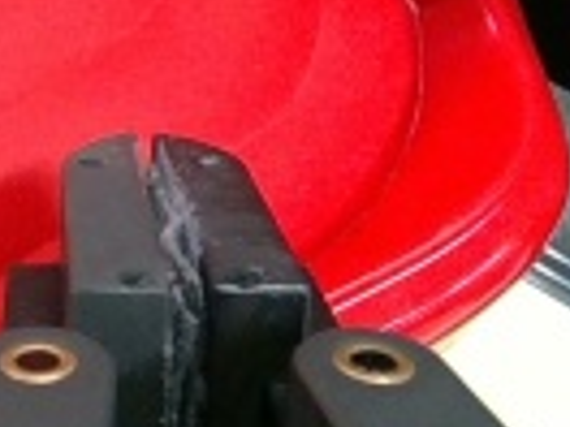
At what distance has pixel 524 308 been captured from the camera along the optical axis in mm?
577

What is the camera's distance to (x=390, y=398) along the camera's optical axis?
0.071 meters

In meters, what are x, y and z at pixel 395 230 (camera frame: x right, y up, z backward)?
(0.014, -0.002, -0.139)

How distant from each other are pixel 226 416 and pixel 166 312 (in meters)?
0.011

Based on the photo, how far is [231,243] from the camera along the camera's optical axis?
0.087 meters

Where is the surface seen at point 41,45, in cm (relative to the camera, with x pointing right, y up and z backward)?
(-3.3, 2.3, -12.5)

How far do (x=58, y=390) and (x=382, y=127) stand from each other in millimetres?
102

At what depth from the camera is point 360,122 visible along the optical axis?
0.517ft

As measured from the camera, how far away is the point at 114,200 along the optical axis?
3.65 inches

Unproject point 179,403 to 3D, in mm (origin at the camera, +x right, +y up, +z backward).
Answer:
(-9, -17, -83)

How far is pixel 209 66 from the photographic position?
0.467 ft

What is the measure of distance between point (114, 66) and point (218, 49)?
0.062 feet

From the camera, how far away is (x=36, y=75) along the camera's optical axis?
12.3cm

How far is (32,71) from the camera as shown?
123 mm

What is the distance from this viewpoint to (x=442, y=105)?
165 mm
